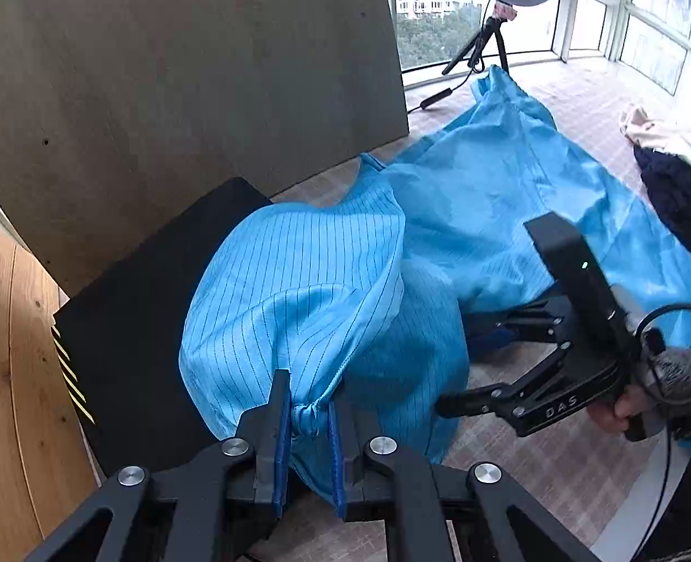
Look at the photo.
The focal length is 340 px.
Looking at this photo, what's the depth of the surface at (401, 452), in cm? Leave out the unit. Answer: 7.4
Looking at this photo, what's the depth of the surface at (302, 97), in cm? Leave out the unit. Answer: 36.7
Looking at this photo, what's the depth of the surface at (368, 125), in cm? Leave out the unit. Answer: 46.6
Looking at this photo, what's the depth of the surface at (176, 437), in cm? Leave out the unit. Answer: 19.3
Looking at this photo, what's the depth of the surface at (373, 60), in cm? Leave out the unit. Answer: 39.9
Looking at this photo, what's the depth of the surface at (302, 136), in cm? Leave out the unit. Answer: 40.5
